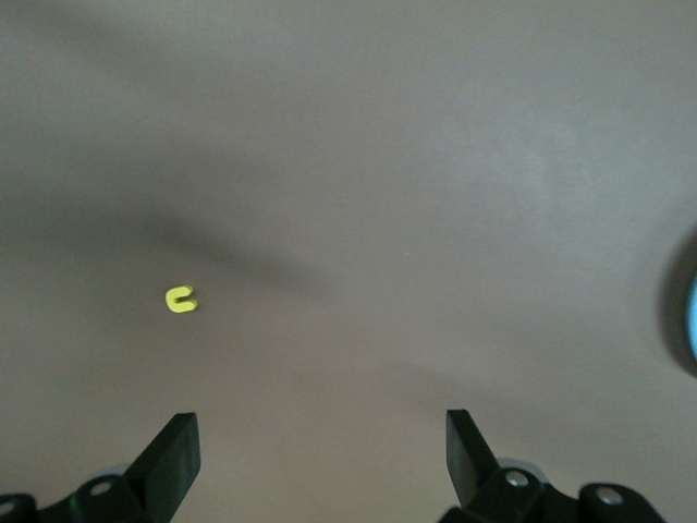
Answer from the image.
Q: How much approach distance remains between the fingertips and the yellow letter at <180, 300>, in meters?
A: I'd say 0.230 m.
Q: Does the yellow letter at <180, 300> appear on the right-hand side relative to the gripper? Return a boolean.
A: False
